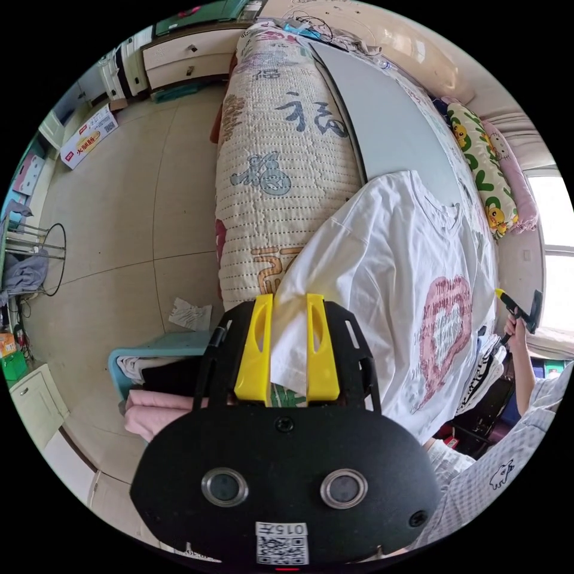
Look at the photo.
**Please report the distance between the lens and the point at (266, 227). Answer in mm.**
194mm.

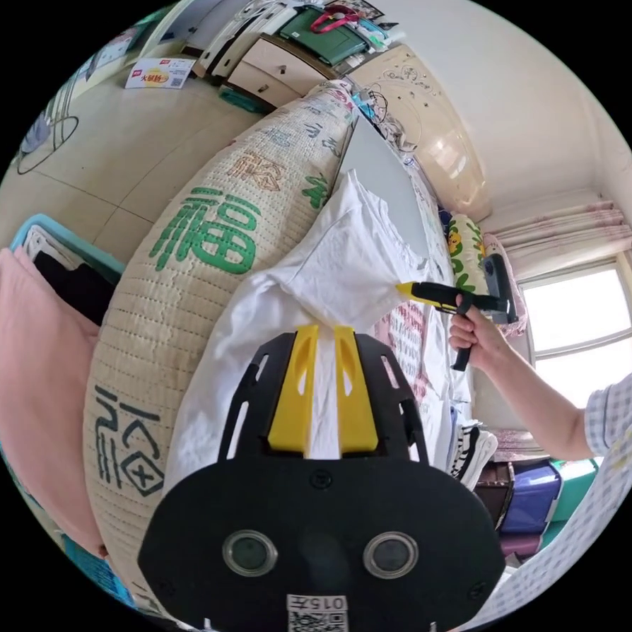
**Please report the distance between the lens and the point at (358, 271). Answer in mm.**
301mm.

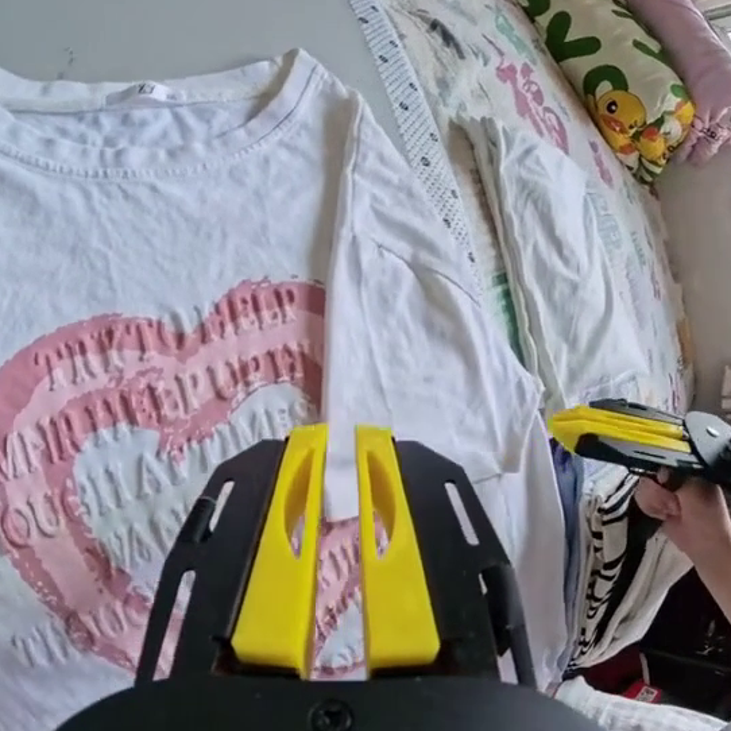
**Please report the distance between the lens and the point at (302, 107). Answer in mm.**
275mm.

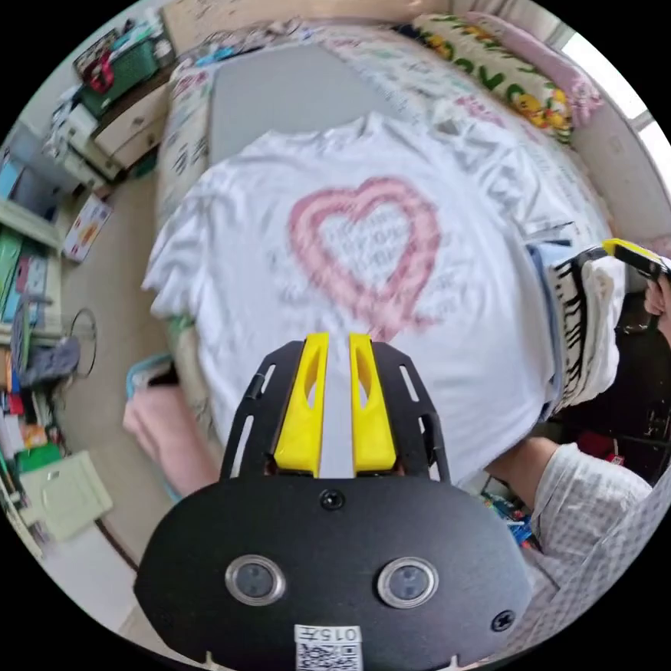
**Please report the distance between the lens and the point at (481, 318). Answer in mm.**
348mm.

